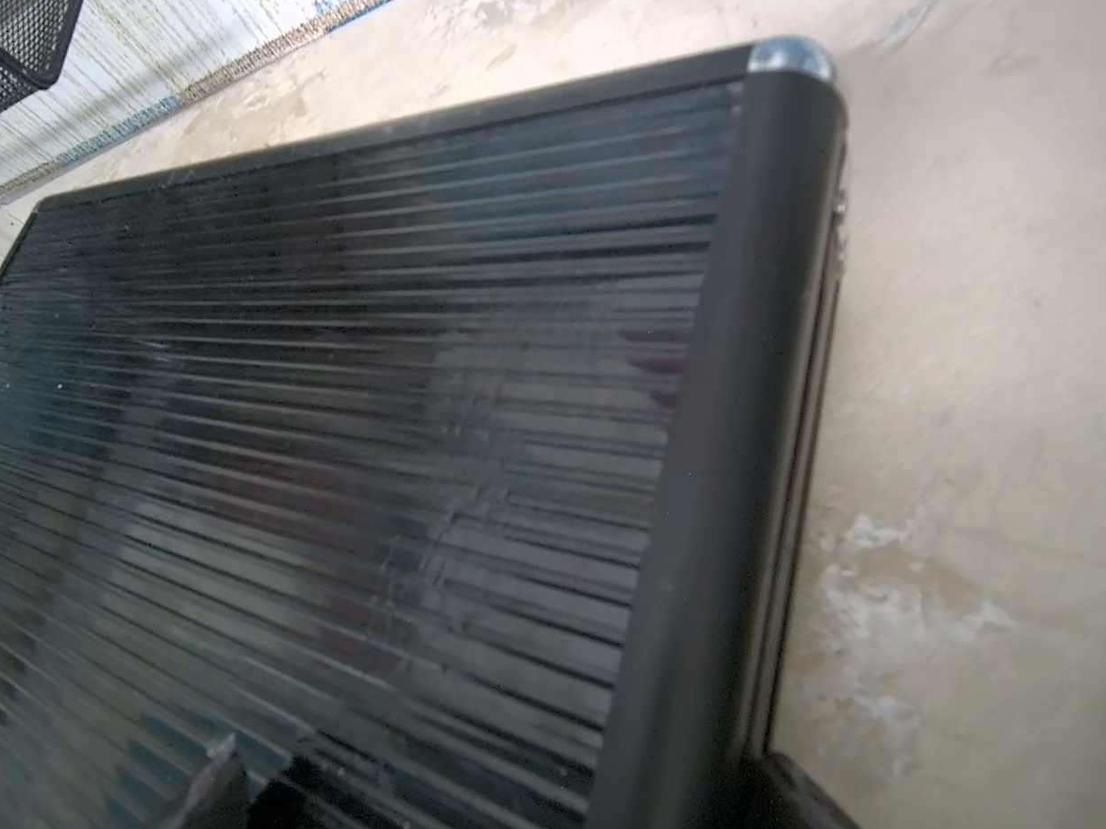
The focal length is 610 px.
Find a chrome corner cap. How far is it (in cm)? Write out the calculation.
Pixel: (776, 54)
Edge pixels: (751, 50), (834, 63)
Size in the image = √((834 − 751)² + (63 − 50)²) = 84 px
Physical size ≈ 1.5 cm
Depth = focal length × physical size / size in the image = 610 × 1.5 / 84 = 10.9 cm
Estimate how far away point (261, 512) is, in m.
0.136
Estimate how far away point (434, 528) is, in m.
0.112
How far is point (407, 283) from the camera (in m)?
0.140
